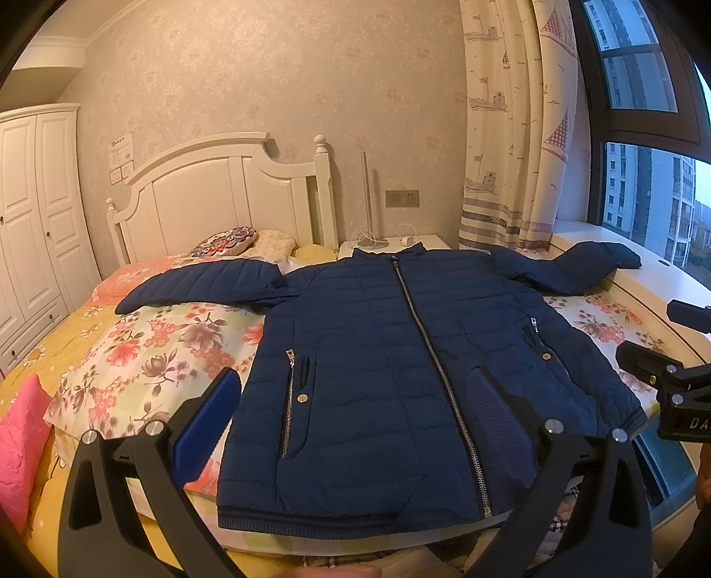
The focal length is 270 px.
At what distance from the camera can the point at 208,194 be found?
1.224 meters

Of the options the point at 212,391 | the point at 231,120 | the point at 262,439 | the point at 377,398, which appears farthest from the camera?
the point at 231,120

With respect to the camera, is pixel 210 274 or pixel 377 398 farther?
pixel 210 274

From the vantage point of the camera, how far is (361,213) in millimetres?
1347

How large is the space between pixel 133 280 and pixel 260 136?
3.073 ft

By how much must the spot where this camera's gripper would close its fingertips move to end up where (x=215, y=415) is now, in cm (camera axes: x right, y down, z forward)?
(-4.9, 0.9, -5.0)

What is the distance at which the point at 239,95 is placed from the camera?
1.036m

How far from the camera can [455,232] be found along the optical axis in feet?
4.558

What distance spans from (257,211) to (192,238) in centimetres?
43.1

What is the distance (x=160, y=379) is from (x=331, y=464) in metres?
0.277

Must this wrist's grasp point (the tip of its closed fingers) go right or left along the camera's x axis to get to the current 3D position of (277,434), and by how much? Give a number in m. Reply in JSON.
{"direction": "left", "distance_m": 0.075}

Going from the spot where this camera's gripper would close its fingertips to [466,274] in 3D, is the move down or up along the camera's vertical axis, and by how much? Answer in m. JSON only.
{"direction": "up", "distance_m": 0.067}

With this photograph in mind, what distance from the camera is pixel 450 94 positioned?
1.042m

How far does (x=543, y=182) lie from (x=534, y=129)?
160 mm

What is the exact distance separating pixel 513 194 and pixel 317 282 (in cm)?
76.3

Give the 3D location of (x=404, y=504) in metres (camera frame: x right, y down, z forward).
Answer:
(0.037, 0.162, 0.158)

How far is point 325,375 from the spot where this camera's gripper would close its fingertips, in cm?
19.1

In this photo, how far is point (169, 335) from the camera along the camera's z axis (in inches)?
15.04

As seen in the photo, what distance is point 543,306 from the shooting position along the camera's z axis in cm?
38.4

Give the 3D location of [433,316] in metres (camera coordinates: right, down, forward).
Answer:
(0.119, 0.039, 0.402)

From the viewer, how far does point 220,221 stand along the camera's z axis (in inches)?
51.05

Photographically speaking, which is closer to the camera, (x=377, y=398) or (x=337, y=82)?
(x=377, y=398)

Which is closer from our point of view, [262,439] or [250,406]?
[262,439]

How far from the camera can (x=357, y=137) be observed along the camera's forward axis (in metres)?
1.172

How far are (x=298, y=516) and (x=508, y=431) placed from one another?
17.8cm

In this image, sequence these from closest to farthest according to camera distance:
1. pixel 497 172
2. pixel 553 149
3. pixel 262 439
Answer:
pixel 262 439
pixel 553 149
pixel 497 172

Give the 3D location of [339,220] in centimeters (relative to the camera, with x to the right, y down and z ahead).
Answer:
(-7.9, -35.9, 136.4)
